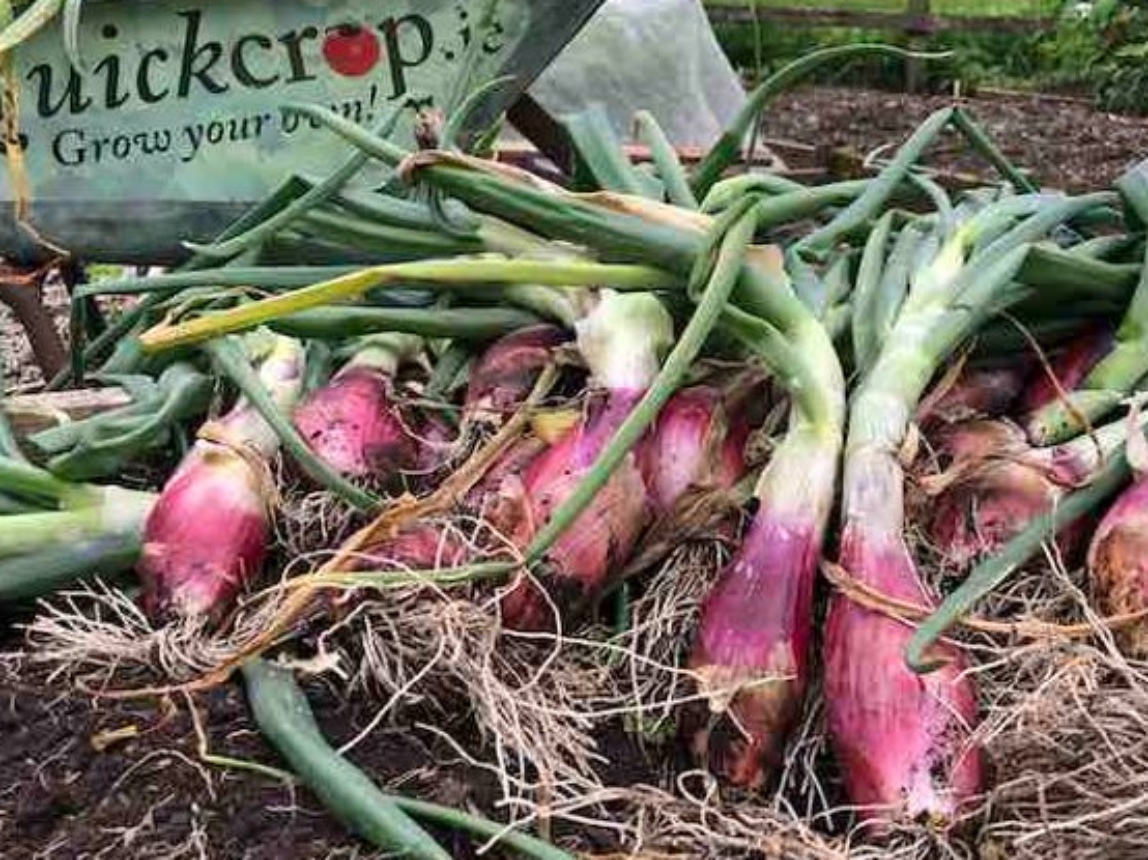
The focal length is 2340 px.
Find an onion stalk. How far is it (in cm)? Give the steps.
Position in the image: (875, 552)
Opposite edges: (875, 819), (956, 228)
Apparent span = √((956 - 875)² + (819 - 228)²) = 597 px
True span ≈ 27.2 cm
Distance = focal length · true span / apparent span = 2340 · 27.2 / 597 = 106.6 cm
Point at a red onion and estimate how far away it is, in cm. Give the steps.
Position in the image: (572, 454)
Opposite edges: (548, 628), (639, 293)
Apparent span = √((639 - 548)² + (628 - 293)²) = 347 px
True span ≈ 16.2 cm
Distance = focal length · true span / apparent span = 2340 · 16.2 / 347 = 109.2 cm
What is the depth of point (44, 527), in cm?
111.4
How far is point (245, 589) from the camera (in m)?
1.102
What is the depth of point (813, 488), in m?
1.086
